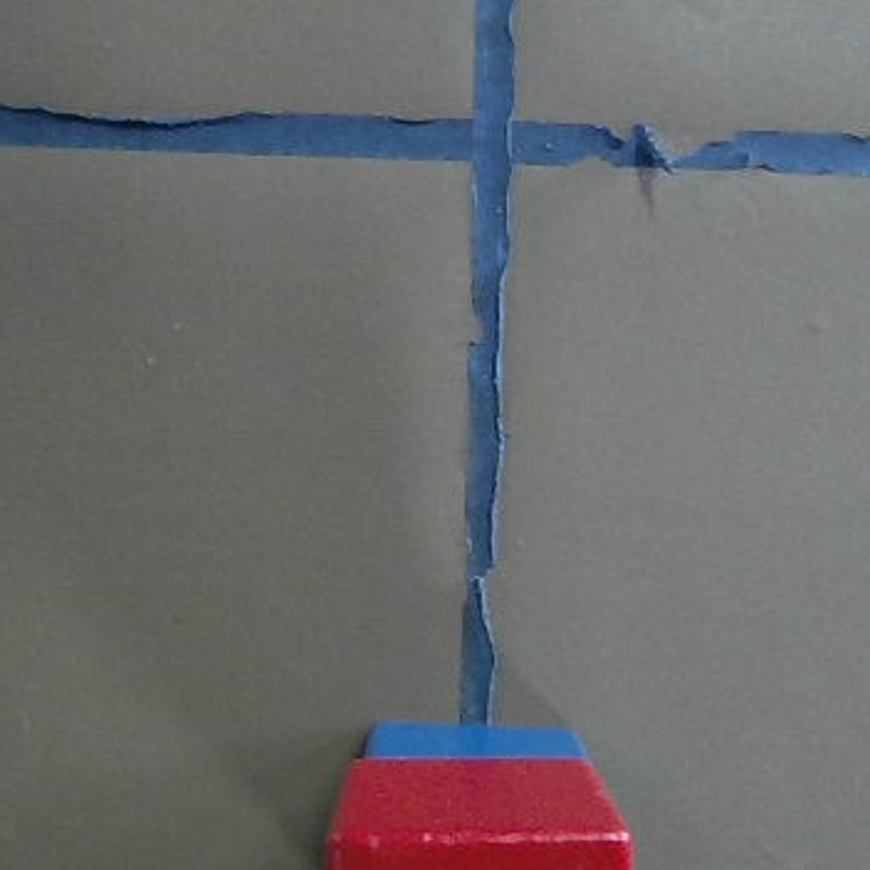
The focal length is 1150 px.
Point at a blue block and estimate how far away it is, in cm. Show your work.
Location: (399, 740)
Endpoints: (369, 740), (579, 740)
Apparent size = 579 - 369 = 210 px
Actual size ≈ 5.0 cm
Distance = focal length * actual size / apparent size = 1150 * 5.0 / 210 = 27.4 cm
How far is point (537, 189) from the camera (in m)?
0.277
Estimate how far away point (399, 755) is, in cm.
25.5
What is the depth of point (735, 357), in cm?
28.2
